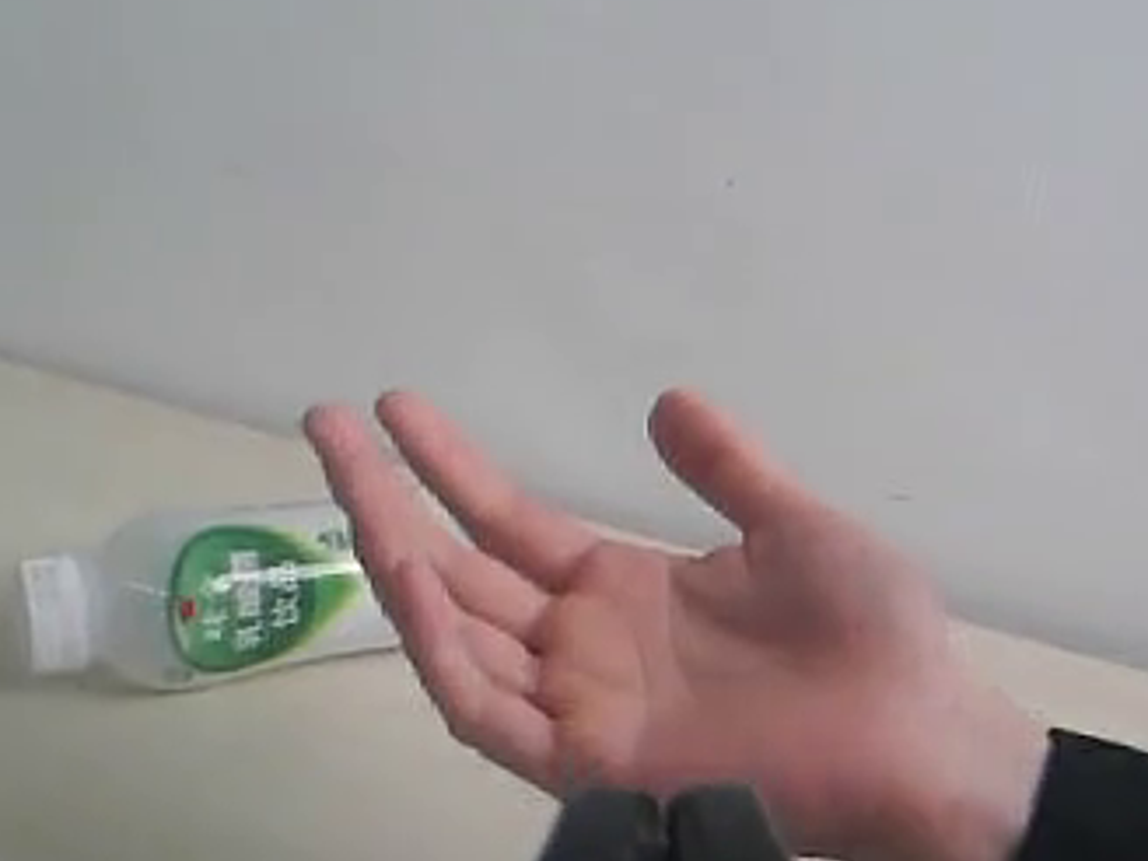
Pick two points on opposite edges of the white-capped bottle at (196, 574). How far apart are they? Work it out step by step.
Real size ~ 6.1 cm
Edges: (184, 511), (218, 679)
Size in the image = sqrt((218 - 184)**2 + (679 - 511)**2) = 171 px
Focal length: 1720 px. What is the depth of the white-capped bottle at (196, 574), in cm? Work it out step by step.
Depth = focal length * real size / size in the image = 1720 * 6.1 / 171 = 61.4 cm
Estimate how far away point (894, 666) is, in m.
0.336
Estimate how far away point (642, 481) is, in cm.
77.2
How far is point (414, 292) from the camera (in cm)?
77.1
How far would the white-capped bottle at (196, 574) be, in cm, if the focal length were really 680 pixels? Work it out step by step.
Depth = focal length * real size / size in the image = 680 * 6.1 / 171 = 24.3 cm
